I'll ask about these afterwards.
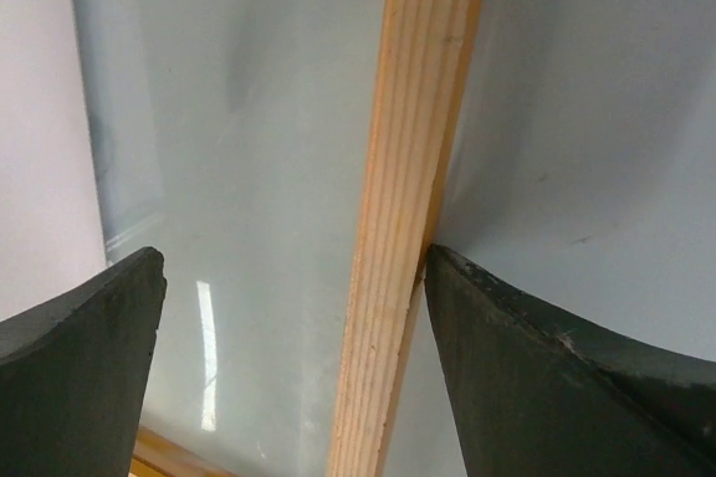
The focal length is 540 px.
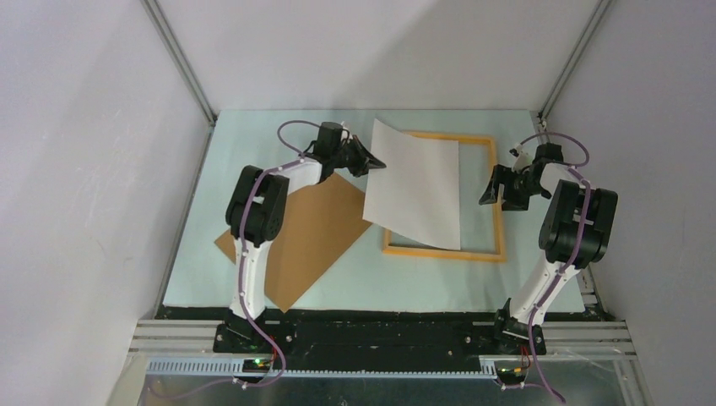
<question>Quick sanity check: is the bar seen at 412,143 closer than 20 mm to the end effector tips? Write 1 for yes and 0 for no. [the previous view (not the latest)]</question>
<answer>0</answer>
